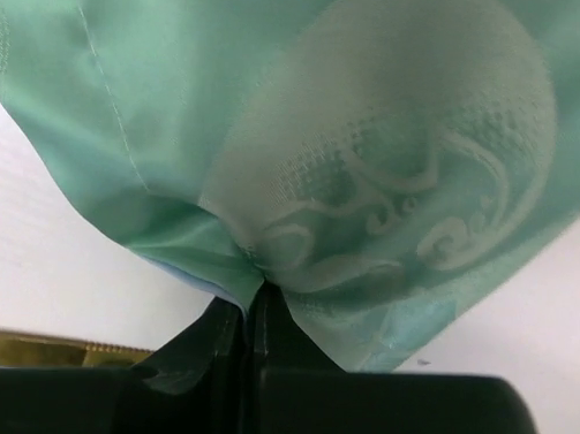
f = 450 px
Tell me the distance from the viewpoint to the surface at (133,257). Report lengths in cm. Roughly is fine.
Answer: 14 centimetres
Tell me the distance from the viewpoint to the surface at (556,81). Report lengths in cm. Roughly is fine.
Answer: 12 centimetres
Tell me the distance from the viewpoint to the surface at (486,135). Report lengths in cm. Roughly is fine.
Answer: 12 centimetres
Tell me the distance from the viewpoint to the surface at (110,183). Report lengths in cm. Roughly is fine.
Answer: 12 centimetres
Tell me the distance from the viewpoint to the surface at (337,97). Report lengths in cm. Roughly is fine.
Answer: 11 centimetres
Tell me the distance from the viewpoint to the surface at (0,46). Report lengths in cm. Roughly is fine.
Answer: 10 centimetres
